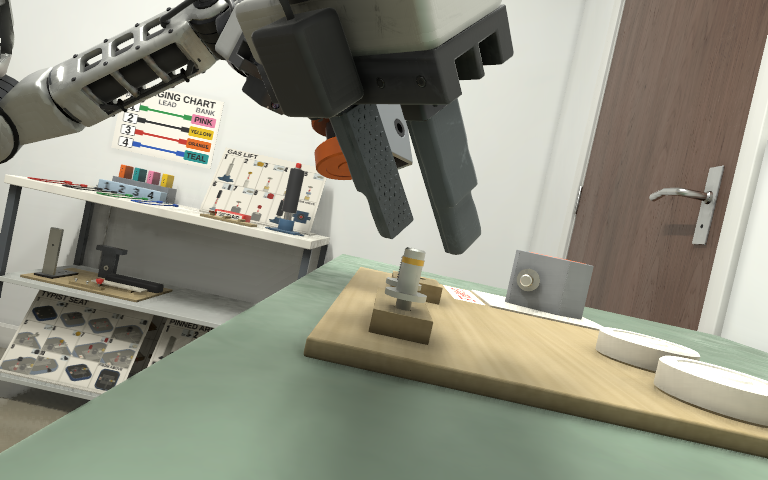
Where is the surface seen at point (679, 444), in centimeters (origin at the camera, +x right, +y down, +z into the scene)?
(12.1, 8.3, 21.6)

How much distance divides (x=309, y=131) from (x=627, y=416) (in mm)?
2066

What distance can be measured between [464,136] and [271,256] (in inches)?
79.84

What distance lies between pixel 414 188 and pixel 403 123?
1.740m

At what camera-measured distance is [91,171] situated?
7.211 ft

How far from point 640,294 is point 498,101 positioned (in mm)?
1201

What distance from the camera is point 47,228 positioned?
2.207 m

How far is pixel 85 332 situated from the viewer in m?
1.840

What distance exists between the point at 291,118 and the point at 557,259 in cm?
182.9

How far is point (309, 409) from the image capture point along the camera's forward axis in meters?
0.168

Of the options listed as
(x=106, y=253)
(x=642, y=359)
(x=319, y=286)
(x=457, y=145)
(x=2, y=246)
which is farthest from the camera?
(x=106, y=253)

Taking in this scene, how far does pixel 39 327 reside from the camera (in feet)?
6.015

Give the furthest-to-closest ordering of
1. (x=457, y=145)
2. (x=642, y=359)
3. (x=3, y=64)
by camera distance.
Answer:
(x=3, y=64) → (x=642, y=359) → (x=457, y=145)

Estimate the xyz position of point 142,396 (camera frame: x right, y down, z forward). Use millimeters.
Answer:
(-68, 44, 150)

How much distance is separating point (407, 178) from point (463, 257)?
399 mm

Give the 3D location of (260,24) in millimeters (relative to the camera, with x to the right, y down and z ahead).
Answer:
(-54, -94, 231)

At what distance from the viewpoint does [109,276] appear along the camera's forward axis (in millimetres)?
1926

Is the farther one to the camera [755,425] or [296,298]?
[296,298]

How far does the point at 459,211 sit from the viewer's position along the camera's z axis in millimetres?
249

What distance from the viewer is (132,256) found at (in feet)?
7.235

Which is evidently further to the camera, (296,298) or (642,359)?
(296,298)

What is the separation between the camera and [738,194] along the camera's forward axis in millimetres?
895

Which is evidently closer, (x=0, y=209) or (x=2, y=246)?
(x=2, y=246)
